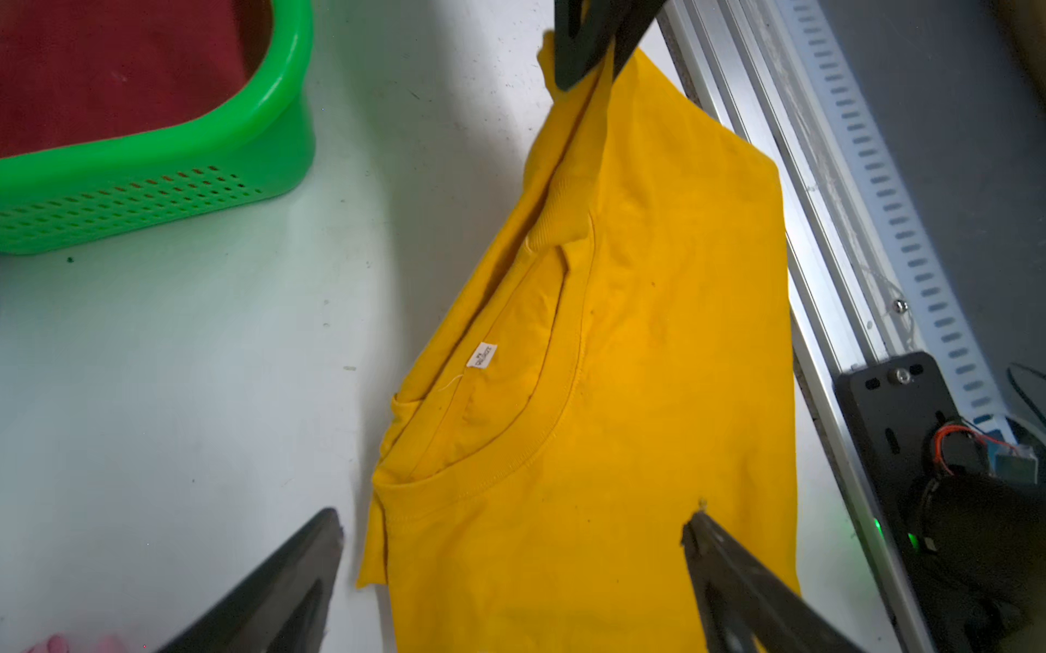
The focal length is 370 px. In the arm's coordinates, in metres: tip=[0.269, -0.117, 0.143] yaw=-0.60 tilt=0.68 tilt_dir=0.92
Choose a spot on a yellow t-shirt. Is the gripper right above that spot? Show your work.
Yellow t-shirt: at (557, 456)
Going straight down, the gripper lands at: (508, 460)
Offset right in the image ≈ 0.029 m
Offset up in the image ≈ 0.002 m
Image right, in the arm's axes = (cos(yaw), sin(yaw)) = (cos(-0.60), sin(-0.60)) = (0.825, -0.565)
Image up, in the arm's axes = (-sin(yaw), cos(yaw)) = (0.565, 0.825)
Move = offset right × image right + offset up × image up = 0.029 × (0.825, -0.565) + 0.002 × (0.565, 0.825) = (0.025, -0.015) m
Goal = tip + move = (0.269, -0.117) + (0.025, -0.015) = (0.294, -0.132) m
Length of the move = √(0.025² + (-0.015)²) = 0.029 m
Lined up (within 0.02 m)? 0.029 ≥ 0.02, so no
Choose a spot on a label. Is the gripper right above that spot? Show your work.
Label: at (485, 352)
Going straight down, the gripper lands at: (508, 460)
Offset right in the image ≈ -0.013 m
Offset up in the image ≈ 0.055 m
Image right, in the arm's axes = (cos(yaw), sin(yaw)) = (cos(-0.60), sin(-0.60)) = (0.825, -0.565)
Image up, in the arm's axes = (-sin(yaw), cos(yaw)) = (0.565, 0.825)
Move = offset right × image right + offset up × image up = -0.013 × (0.825, -0.565) + 0.055 × (0.565, 0.825) = (0.020, 0.053) m
Goal = tip + move = (0.269, -0.117) + (0.020, 0.053) = (0.289, -0.064) m
Length of the move = √(0.020² + 0.053²) = 0.057 m
Lined up (within 0.02 m)? 0.057 ≥ 0.02, so no
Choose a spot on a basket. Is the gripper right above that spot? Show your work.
Basket: at (194, 151)
Going straight down, the gripper lands at: (508, 460)
Offset right in the image ≈ -0.129 m
Offset up in the image ≈ 0.123 m
Image right, in the arm's axes = (cos(yaw), sin(yaw)) = (cos(-0.60), sin(-0.60)) = (0.825, -0.565)
Image up, in the arm's axes = (-sin(yaw), cos(yaw)) = (0.565, 0.825)
Move = offset right × image right + offset up × image up = -0.129 × (0.825, -0.565) + 0.123 × (0.565, 0.825) = (-0.037, 0.174) m
Goal = tip + move = (0.269, -0.117) + (-0.037, 0.174) = (0.232, 0.057) m
Length of the move = √((-0.037)² + 0.174²) = 0.178 m
Lined up (within 0.02 m)? 0.178 ≥ 0.02, so no
